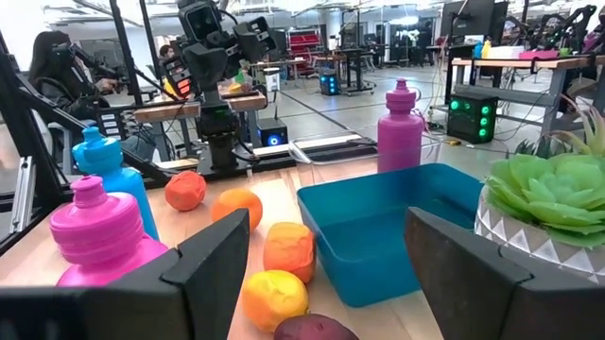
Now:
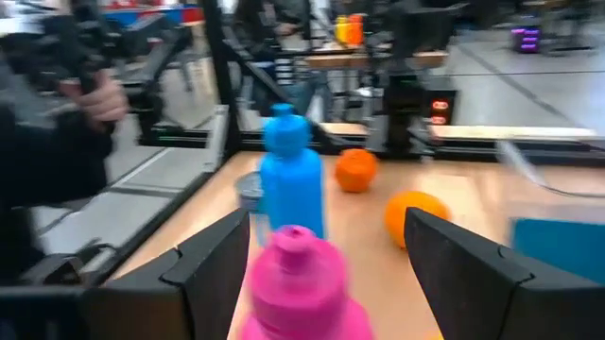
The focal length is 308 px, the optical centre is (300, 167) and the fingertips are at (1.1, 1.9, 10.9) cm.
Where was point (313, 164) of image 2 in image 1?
[130, 178]
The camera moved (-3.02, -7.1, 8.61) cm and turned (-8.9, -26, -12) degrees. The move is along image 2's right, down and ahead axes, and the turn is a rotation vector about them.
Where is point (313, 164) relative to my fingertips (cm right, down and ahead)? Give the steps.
In image 1: (130, 178)
Lens distortion: small
Without the rotation = (130, 178) rotated by (8.9, 26, 12) degrees = (289, 113)
Parallax in y = 113 - 164 = -51 px
Pixels from centre = 113 - 167 = -54 px
Depth = (focal length * move down - pixels from centre * move ahead) / parallax = (308 * (-7.1) - (-54) * 8.61) / (-51) = (-2186.8 - (-464.94)) / (-51) = -1721.86 / (-51) = 33.8 cm
Right of the camera = (x - centre x) * depth / focal length = (313 - 300) * 33.8 / 308 = 1.4 cm
Down from the camera = (y - centre y) * depth / focal length = (164 - 167) * 33.8 / 308 = -0.3 cm
Offset = (right, down, depth) - fingertips = (1.4, -0.3, 33.8) - (1.1, 1.9, 10.9) = (0.3, -2.2, 22.9) cm
Between the fingers? no
